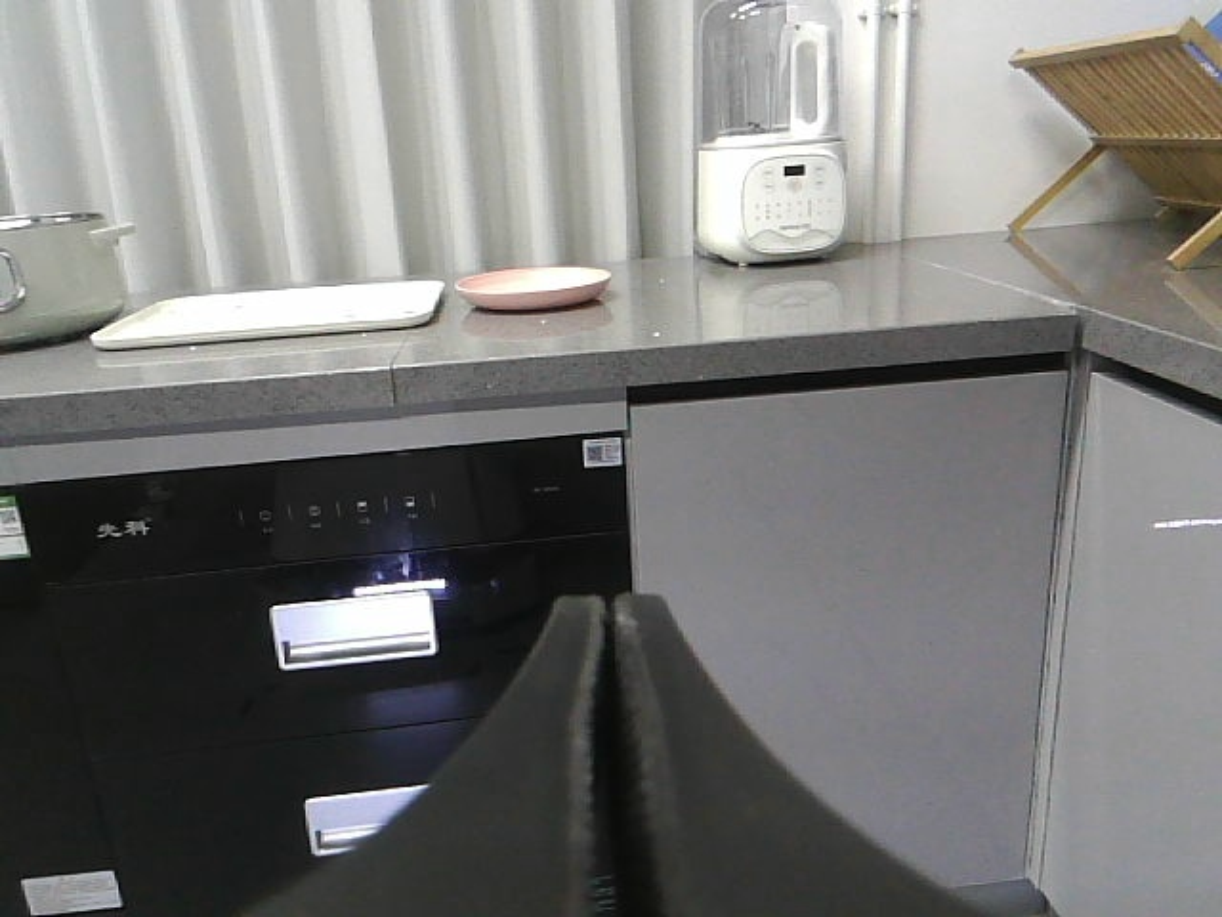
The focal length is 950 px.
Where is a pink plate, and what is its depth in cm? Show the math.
Location: (520, 287)
Opposite edges: (463, 294), (608, 282)
Apparent span = sqrt((608 - 463)^2 + (294 - 282)^2) = 145 px
True span: about 17.6 cm
Distance = focal length * true span / apparent span = 950 * 17.6 / 145 = 115.3 cm
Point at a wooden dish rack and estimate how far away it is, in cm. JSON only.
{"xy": [1142, 90], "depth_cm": 124.9}
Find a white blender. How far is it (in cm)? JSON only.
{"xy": [770, 153], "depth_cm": 131.2}
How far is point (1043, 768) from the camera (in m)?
1.136
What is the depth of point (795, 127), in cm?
135.7
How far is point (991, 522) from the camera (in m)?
1.035
